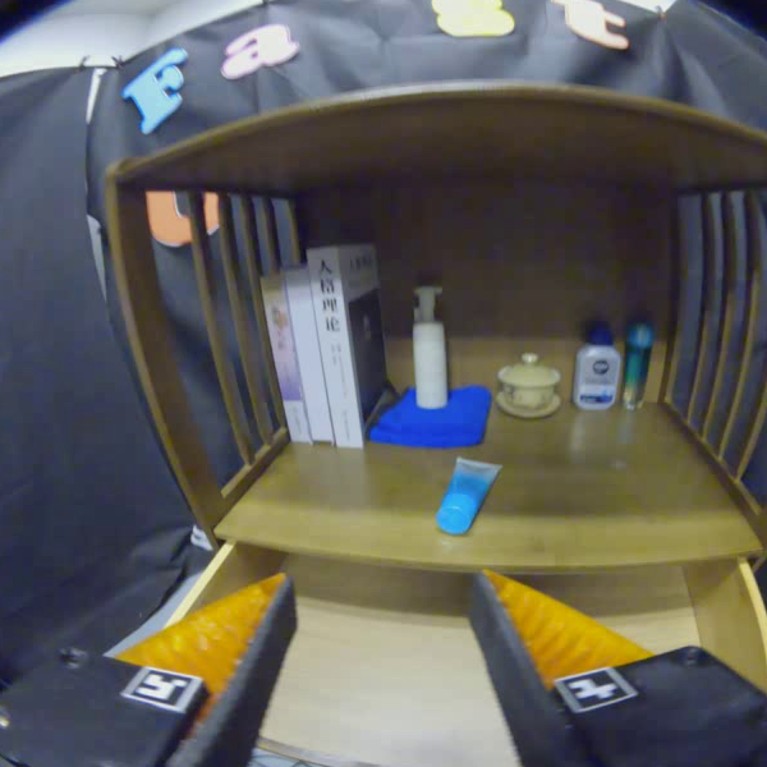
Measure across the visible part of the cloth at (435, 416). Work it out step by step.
Real size: about 13.7 cm
Edge pixels: (380, 416), (487, 416)
Size in pixels = 487 - 380 = 107 px
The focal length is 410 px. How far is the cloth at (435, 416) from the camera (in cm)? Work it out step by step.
Depth = focal length * real size / size in pixels = 410 * 13.7 / 107 = 52.5 cm
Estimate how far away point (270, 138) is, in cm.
23.2
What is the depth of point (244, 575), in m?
0.372
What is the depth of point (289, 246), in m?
0.508
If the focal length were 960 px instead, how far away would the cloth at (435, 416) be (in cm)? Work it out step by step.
Depth = focal length * real size / size in pixels = 960 * 13.7 / 107 = 122.9 cm
